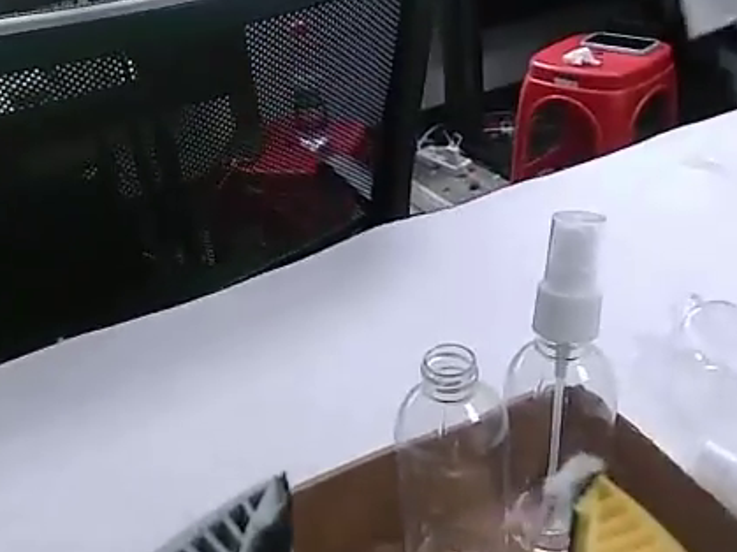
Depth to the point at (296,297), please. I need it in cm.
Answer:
about 51.0 cm
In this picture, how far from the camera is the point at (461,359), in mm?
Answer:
about 269 mm
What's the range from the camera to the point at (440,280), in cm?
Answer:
about 50.2 cm
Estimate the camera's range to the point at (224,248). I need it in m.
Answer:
about 0.697 m
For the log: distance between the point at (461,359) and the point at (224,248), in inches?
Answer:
about 18.1 in
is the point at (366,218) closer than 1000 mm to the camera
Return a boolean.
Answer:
true
